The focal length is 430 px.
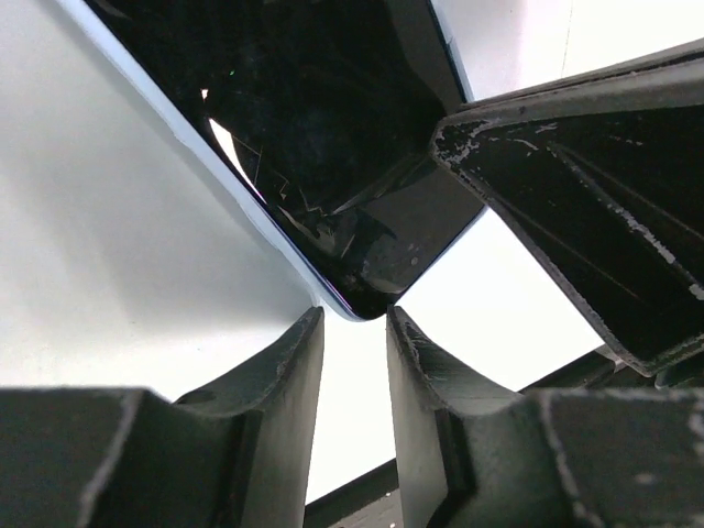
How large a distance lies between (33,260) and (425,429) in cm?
10.3

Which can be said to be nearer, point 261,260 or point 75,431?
point 75,431

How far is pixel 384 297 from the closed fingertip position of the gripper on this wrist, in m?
0.014

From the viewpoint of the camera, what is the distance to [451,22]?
0.444 feet

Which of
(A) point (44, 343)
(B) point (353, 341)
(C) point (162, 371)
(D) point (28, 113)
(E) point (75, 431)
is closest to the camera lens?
(E) point (75, 431)

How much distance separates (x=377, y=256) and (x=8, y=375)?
0.359ft

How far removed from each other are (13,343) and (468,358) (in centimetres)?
17.7

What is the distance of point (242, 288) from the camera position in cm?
13.7

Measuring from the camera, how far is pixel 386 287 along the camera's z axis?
151 millimetres

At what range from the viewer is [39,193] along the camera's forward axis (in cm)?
10.0

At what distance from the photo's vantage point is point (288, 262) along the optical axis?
141 mm

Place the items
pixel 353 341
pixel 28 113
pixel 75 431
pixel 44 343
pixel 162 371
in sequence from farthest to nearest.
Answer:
pixel 353 341
pixel 162 371
pixel 44 343
pixel 28 113
pixel 75 431

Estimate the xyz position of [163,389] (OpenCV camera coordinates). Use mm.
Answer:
(-62, 39, 137)

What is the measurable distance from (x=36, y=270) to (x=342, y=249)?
0.267 feet

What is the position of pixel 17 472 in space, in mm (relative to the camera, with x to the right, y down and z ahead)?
(-24, 15, 30)

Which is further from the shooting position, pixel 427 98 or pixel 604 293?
pixel 427 98

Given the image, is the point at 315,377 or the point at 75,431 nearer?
the point at 75,431

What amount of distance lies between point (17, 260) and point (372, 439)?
0.156 meters

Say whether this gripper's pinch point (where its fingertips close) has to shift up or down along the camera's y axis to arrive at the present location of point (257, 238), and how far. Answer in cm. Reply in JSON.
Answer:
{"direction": "up", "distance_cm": 2.7}

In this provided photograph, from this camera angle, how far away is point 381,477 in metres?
0.213

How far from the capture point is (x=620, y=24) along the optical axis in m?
0.172

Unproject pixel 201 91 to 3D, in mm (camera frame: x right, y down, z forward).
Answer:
(-36, -41, 100)

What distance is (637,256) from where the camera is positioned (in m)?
0.096

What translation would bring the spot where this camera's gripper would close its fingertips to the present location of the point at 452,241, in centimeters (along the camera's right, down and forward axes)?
(3.8, -2.7, 1.0)

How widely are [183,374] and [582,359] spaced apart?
0.242 meters

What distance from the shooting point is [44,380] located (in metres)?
0.118

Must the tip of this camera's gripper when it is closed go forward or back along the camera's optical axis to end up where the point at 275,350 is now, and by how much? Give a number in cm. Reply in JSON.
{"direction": "back", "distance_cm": 4.6}
